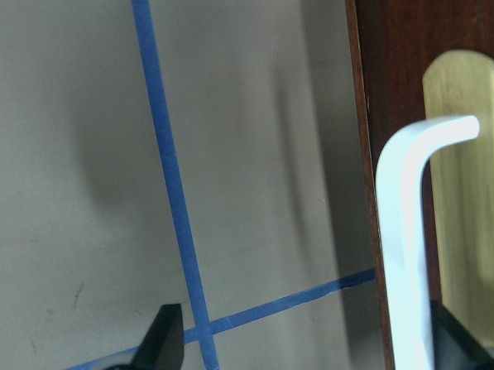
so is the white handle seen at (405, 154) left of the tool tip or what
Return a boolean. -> False
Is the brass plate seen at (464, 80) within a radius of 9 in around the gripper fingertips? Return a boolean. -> True
